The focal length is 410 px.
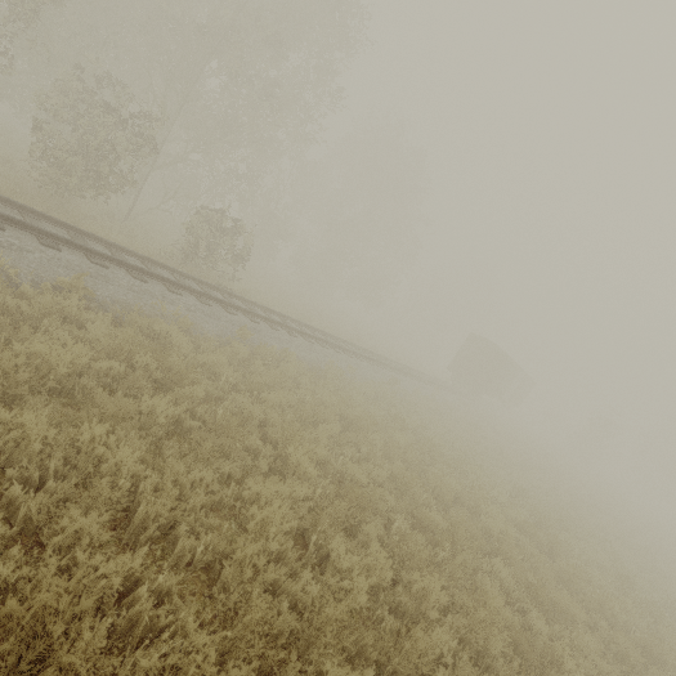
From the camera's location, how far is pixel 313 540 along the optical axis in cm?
551

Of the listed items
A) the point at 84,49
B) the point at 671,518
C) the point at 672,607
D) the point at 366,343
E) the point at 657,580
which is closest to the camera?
the point at 672,607

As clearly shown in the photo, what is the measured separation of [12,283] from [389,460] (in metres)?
8.62

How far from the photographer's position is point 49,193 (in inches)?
535

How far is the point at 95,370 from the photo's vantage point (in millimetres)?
6550

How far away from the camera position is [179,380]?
7407 mm

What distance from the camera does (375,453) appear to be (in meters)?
10.0

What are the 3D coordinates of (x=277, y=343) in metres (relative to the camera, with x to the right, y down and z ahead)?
(-1.95, 0.18, 13.82)

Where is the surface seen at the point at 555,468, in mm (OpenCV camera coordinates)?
(14256, 8499, 25953)

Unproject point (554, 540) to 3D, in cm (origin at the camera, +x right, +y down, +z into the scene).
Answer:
(597, 556, 1093)

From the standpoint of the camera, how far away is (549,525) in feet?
40.3

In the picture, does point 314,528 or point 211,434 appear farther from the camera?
point 211,434

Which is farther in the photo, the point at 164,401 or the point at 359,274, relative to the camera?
the point at 359,274

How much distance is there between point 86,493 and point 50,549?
522mm

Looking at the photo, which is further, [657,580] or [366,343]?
[366,343]

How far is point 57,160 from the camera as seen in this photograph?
44.2 ft

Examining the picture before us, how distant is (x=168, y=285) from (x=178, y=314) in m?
1.72

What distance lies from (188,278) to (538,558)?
12631mm

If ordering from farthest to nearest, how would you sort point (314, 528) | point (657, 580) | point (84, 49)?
point (84, 49)
point (657, 580)
point (314, 528)

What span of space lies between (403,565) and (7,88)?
27818 mm

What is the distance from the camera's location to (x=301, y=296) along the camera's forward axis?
32.8m
